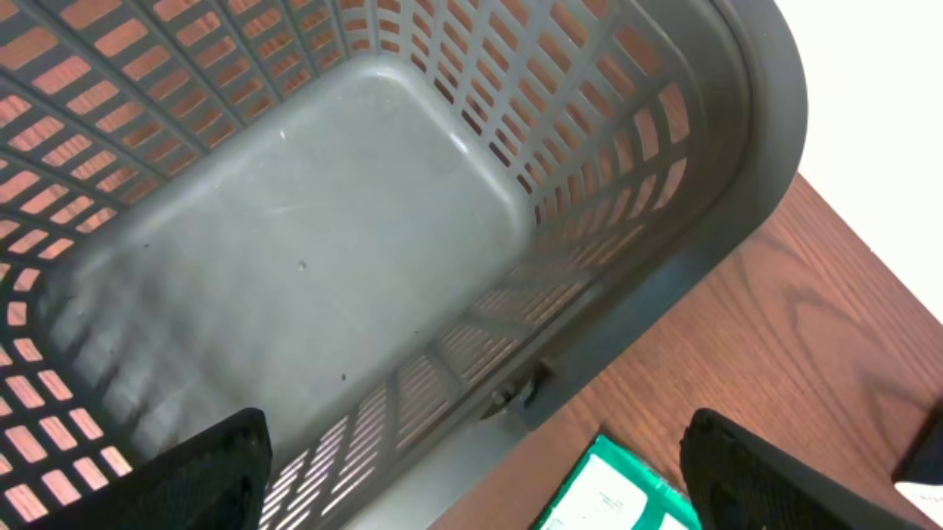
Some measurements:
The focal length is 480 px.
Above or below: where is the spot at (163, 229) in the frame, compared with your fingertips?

above

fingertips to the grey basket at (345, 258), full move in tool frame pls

11.0 centimeters left, 10.2 centimeters down, 29.9 centimeters forward

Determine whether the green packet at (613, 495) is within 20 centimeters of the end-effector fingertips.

no

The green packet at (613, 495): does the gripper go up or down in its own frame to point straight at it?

down

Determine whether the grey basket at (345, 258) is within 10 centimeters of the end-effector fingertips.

no

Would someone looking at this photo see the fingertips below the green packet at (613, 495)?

no

